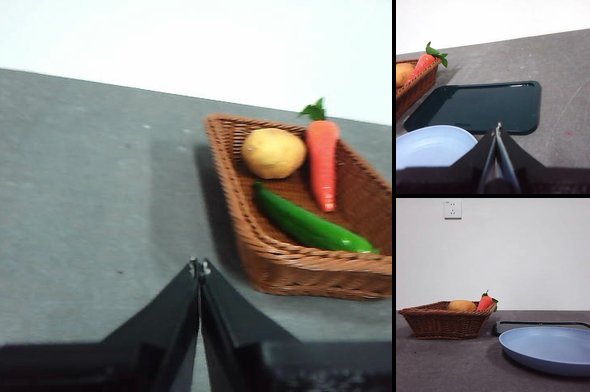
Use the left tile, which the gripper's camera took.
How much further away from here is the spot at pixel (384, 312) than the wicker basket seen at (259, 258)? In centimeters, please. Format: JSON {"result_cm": 4.7}
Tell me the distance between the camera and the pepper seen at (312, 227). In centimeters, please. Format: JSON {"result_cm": 34.1}
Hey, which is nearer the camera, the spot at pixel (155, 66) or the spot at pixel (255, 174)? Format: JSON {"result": "spot at pixel (255, 174)"}
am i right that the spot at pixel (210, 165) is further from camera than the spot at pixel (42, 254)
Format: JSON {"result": true}
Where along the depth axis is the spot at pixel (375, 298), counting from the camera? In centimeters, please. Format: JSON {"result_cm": 32.2}
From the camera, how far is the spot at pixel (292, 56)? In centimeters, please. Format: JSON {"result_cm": 73.7}
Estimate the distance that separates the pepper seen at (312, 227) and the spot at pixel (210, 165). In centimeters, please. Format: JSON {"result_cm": 18.8}
